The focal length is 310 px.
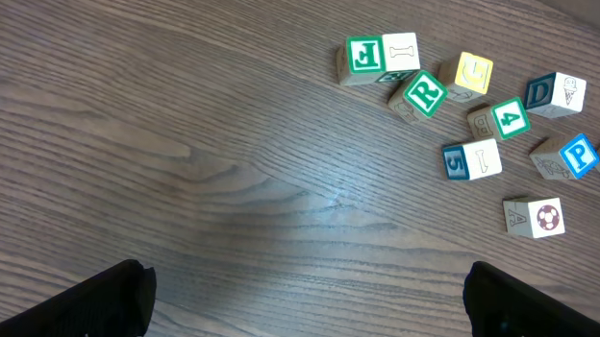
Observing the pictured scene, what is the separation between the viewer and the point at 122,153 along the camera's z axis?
245 millimetres

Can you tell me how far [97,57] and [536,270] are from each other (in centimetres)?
42.9

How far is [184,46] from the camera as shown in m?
0.257

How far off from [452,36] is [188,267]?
0.312m

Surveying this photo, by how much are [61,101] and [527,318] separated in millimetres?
305

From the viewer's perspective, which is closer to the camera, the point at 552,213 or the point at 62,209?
the point at 62,209

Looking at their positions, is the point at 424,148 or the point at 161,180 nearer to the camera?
the point at 161,180

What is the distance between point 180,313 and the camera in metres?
0.245

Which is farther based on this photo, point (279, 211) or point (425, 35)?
point (425, 35)

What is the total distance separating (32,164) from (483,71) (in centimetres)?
36.7

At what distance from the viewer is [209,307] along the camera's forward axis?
24.8 centimetres

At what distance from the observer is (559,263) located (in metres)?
0.295

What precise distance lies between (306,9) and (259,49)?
56 mm

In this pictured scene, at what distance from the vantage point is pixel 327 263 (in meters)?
0.264

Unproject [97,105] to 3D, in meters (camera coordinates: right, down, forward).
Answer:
(-0.160, -0.050, 0.245)

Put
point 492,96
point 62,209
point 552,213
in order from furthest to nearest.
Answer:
point 492,96 > point 552,213 > point 62,209

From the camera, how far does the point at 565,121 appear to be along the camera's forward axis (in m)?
0.305

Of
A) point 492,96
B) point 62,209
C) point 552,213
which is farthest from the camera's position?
point 492,96

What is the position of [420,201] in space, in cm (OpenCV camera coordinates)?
(10.8, 2.9, 27.9)

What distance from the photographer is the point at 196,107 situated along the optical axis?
256 millimetres

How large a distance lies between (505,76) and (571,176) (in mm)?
107

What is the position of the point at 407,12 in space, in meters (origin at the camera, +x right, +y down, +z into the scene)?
(0.099, -0.145, 0.287)

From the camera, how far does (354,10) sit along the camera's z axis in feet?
0.919
